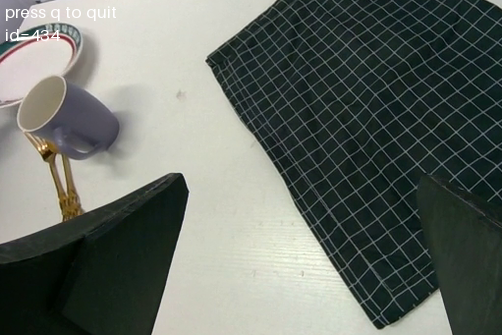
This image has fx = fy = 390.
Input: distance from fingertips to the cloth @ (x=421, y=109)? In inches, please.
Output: 11.0
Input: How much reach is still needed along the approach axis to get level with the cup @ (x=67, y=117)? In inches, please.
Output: 9.2
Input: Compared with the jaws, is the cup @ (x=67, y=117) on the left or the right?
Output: left
